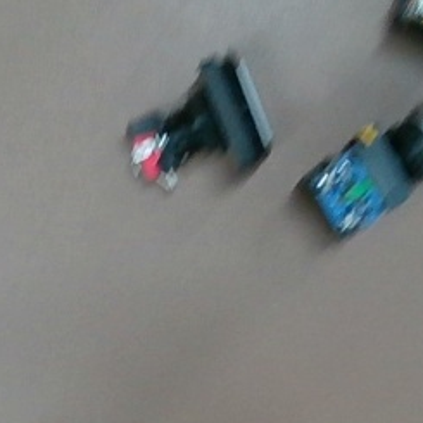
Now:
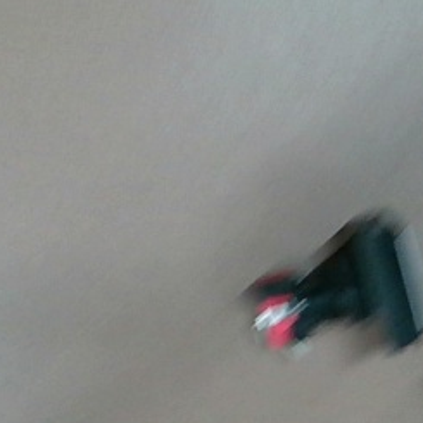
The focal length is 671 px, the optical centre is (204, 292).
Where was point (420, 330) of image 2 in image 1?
[266, 152]
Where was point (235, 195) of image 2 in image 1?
[106, 52]
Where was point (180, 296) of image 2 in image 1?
[68, 144]
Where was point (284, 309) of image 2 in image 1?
[150, 145]
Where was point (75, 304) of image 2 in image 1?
out of view
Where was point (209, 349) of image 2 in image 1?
[97, 189]
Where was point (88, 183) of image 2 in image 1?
out of view
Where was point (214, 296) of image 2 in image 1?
[97, 142]
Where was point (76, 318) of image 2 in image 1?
out of view
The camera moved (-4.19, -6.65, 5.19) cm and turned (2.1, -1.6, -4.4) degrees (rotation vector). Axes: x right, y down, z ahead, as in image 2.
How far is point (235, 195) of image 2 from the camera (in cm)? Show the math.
In image 1: (106, 52)
Lens distortion: small
Corrected for the turn = (106, 52) rotated by (-2.1, 1.6, 4.4) degrees = (144, 74)
Disparity in y = 74 - 195 = -121 px
Pixels from centre = 74 - 292 = -218 px
Depth = (focal length * move down - pixels from centre * move ahead) / disparity = (671 * (-6.65) - (-218) * 5.19) / (-121) = (-4462.15 - (-1131.42)) / (-121) = -3330.73 / (-121) = 27.5 cm
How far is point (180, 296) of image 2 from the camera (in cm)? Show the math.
In image 1: (68, 144)
Lens distortion: small
Corrected for the turn = (68, 144) rotated by (-2.1, 1.6, 4.4) degrees = (99, 161)
Disparity in y = 161 - 296 = -135 px
Pixels from centre = 161 - 292 = -131 px
Depth = (focal length * move down - pixels from centre * move ahead) / disparity = (671 * (-6.65) - (-131) * 5.19) / (-135) = (-4462.15 - (-679.89)) / (-135) = -3782.26 / (-135) = 28.0 cm
